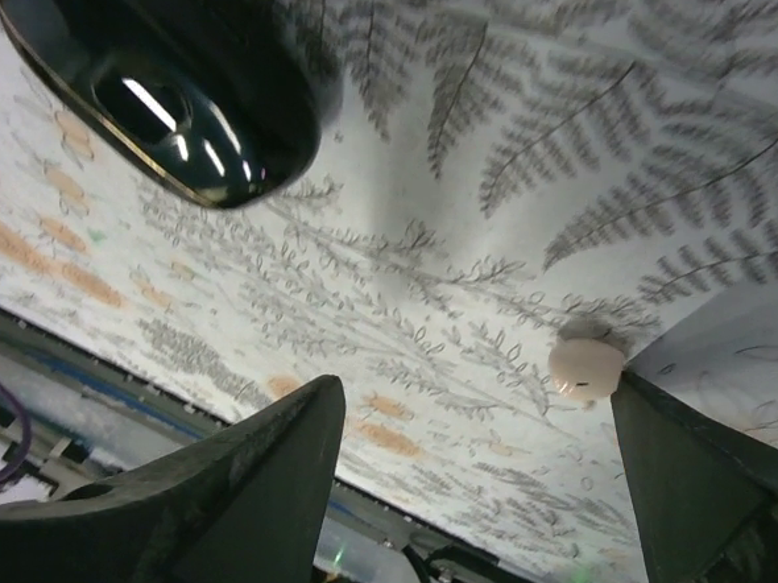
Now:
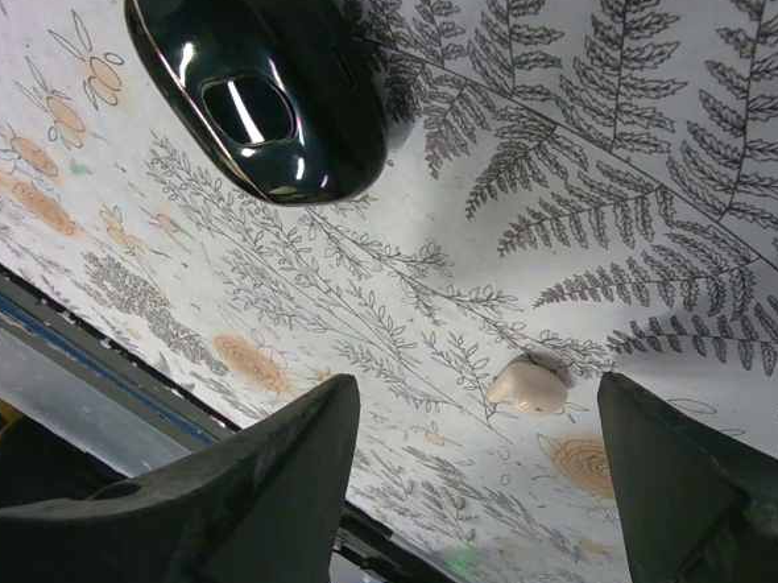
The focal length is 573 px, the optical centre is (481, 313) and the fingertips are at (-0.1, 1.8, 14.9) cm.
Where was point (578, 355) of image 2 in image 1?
[613, 318]
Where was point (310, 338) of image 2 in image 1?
[345, 362]
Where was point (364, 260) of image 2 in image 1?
[359, 260]
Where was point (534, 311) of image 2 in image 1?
[547, 275]
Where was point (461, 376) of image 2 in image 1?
[499, 372]
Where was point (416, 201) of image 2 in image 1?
[379, 174]
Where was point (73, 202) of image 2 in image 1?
[107, 272]
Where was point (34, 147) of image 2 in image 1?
[58, 224]
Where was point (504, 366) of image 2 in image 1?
[539, 349]
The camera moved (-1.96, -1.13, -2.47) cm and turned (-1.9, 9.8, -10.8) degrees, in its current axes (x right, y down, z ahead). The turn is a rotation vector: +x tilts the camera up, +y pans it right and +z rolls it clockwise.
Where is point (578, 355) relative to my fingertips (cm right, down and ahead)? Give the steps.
Same point in image 1: (613, 318)
Lens distortion: small
Without the rotation = (613, 318) rotated by (1.9, -9.8, 10.8) degrees = (512, 314)
Parallax in x = 512 - 578 = -66 px
Pixels from centre = 512 - 481 = 31 px
Depth = (focal length * move right - pixels from centre * move ahead) / parallax = (573 * (-1.96) - 31 * (-2.47)) / (-66) = (-1123.08 - (-76.57)) / (-66) = -1046.51 / (-66) = 15.9 cm
Right of the camera = (x - centre x) * depth / focal length = (578 - 481) * 15.9 / 573 = 2.7 cm
Down from the camera = (y - centre y) * depth / focal length = (355 - 313) * 15.9 / 573 = 1.2 cm
From the fingertips = (right, down, depth) - fingertips = (2.7, 1.2, 15.9) - (-0.1, 1.8, 14.9) = (2.8, -0.6, 1.0) cm
Between the fingers? maybe
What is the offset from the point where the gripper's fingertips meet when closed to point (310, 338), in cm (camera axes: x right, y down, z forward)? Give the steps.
Same point in image 1: (345, 362)
Lens distortion: small
Without the rotation = (345, 362) rotated by (1.9, -9.8, 10.8) degrees = (231, 308)
Parallax in x = 231 - 310 = -79 px
Pixels from centre = 231 - 481 = -250 px
Depth = (focal length * move right - pixels from centre * move ahead) / parallax = (573 * (-1.96) - (-250) * (-2.47)) / (-79) = (-1123.08 - 617.5) / (-79) = -1740.58 / (-79) = 22.0 cm
Right of the camera = (x - centre x) * depth / focal length = (310 - 481) * 22.0 / 573 = -6.6 cm
Down from the camera = (y - centre y) * depth / focal length = (338 - 313) * 22.0 / 573 = 1.0 cm
From the fingertips = (right, down, depth) - fingertips = (-6.6, 1.0, 22.0) - (-0.1, 1.8, 14.9) = (-6.5, -0.8, 7.1) cm
Between the fingers? no
